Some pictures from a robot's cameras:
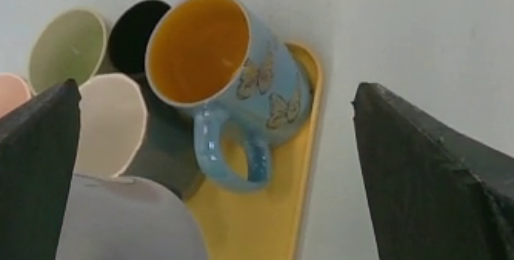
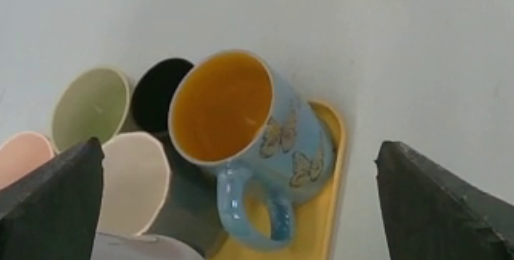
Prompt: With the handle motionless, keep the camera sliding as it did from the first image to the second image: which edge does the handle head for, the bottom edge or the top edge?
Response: the bottom edge

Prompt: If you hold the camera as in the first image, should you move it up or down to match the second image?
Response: up

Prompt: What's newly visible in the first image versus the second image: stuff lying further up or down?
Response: down

